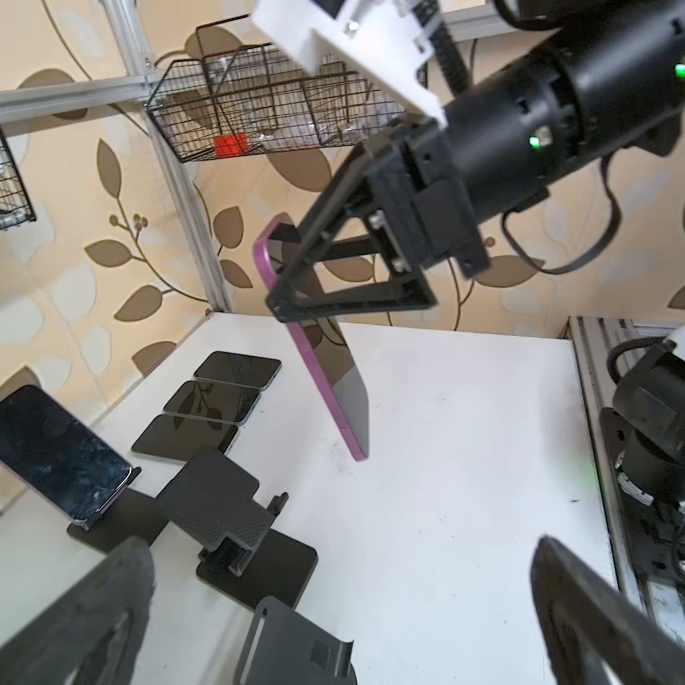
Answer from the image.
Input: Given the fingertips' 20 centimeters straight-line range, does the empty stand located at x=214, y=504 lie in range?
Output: Nope.
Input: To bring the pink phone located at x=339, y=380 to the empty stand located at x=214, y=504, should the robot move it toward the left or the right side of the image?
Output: Left.
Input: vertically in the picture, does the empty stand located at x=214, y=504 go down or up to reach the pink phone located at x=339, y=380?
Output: Up.
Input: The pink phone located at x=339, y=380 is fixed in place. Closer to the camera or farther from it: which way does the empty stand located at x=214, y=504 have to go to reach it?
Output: Closer.
